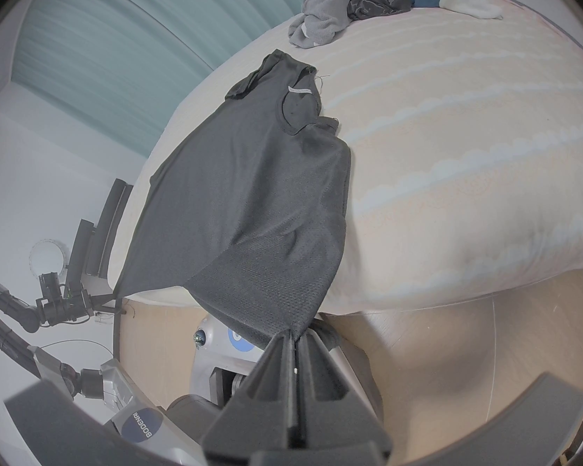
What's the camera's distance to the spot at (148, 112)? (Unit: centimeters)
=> 150.4 centimeters
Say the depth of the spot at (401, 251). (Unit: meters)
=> 0.118 meters
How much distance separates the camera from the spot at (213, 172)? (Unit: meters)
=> 0.278 meters
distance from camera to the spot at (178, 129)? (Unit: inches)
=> 25.7 inches
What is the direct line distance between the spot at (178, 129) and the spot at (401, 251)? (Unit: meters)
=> 0.916 meters
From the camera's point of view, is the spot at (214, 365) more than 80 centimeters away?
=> nope
